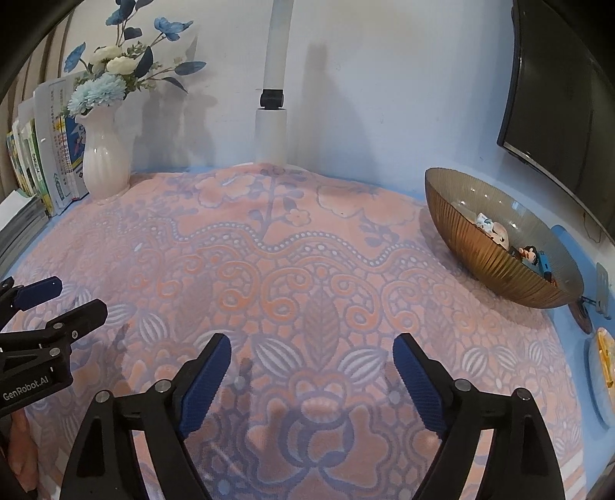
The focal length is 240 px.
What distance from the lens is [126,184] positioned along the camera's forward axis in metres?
0.296

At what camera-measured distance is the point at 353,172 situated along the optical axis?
40.8cm

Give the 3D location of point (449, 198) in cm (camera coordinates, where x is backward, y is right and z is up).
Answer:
(-29.9, 20.8, 11.0)

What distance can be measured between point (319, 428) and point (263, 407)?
35 mm

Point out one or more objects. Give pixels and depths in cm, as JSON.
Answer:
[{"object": "toy-filled bowl", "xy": [492, 262], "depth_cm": 16.1}, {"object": "cloth", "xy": [308, 239], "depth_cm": 24.1}]

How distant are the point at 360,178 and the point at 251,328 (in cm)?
36.0

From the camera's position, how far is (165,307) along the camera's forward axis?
0.160 meters

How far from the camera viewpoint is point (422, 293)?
0.652 ft

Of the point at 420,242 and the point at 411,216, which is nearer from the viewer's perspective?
the point at 420,242

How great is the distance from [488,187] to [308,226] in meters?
0.322

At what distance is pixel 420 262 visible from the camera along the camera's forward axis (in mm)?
231

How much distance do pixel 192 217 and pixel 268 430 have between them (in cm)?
23.8

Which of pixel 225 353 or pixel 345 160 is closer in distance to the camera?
pixel 225 353

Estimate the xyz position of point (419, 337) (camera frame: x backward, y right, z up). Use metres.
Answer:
(-0.165, 0.085, -0.051)

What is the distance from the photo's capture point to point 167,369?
125 mm

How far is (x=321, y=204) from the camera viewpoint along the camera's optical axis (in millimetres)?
288

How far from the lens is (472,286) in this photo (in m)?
0.211

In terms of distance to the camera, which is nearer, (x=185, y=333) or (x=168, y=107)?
(x=185, y=333)
